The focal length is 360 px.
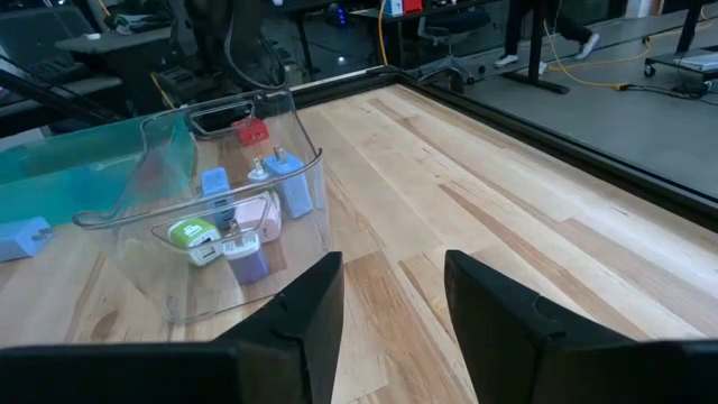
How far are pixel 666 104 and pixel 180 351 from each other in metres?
3.372

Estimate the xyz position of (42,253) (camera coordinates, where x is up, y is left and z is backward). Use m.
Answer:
(-0.057, 0.367, -0.409)

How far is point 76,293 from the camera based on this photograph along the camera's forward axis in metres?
0.342

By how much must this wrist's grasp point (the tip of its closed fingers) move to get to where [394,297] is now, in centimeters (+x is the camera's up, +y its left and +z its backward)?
(-5.5, -1.2, -17.1)

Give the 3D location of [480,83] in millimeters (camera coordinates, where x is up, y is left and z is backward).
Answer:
(1147, -1111, -3484)

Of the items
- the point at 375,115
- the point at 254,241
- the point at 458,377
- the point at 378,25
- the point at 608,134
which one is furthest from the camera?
the point at 378,25

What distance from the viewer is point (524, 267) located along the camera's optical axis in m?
0.287

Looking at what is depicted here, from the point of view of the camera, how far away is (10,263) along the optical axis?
0.402 m

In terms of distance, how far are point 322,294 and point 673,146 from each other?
2729mm

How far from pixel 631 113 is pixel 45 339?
3145 millimetres

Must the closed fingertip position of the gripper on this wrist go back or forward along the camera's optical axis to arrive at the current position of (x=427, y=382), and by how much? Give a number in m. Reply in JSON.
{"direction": "forward", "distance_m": 0.113}

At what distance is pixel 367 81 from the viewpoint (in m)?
0.787

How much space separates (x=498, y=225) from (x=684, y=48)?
3.727 metres

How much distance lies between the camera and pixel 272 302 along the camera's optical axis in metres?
0.073

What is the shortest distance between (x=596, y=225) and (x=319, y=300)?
321mm

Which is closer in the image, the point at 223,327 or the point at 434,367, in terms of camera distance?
the point at 434,367

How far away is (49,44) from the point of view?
2.440 meters

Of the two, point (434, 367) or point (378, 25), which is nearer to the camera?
point (434, 367)

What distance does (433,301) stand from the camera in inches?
10.75

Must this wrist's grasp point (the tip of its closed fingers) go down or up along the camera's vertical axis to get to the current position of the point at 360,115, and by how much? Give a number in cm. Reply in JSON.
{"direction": "up", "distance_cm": 17.6}

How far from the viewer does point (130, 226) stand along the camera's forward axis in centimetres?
23.5

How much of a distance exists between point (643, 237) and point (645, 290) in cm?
6.1

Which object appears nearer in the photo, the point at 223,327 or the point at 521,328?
the point at 521,328

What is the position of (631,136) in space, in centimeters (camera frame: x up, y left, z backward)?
(41.9, -167.0, -226.1)

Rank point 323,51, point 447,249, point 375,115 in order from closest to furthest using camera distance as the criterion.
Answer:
point 447,249 → point 375,115 → point 323,51

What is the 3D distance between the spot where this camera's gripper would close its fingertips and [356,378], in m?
0.154

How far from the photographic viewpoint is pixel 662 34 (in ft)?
11.710
